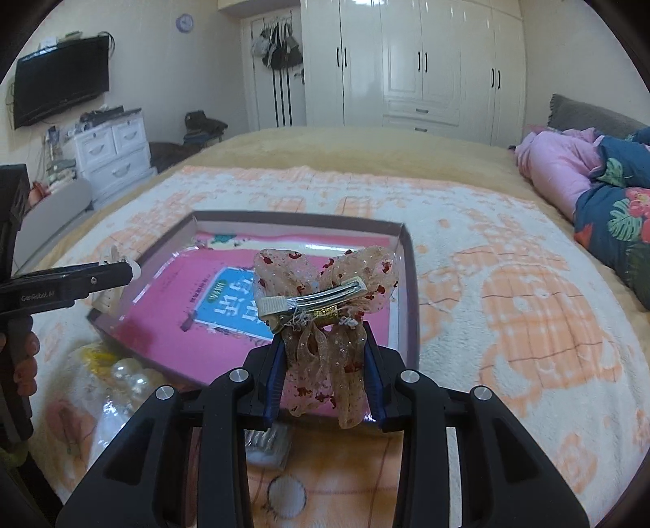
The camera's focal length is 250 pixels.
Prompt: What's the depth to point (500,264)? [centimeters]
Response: Roughly 26.3 cm from the viewpoint.

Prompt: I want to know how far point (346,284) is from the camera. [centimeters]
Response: I'd estimate 10.7 cm.

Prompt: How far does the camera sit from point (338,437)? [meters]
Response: Its depth is about 0.136 m.

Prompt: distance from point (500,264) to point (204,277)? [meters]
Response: Close to 0.366 m.

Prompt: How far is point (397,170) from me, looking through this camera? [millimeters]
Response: That's 581 mm.

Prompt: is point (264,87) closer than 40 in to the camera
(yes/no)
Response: No

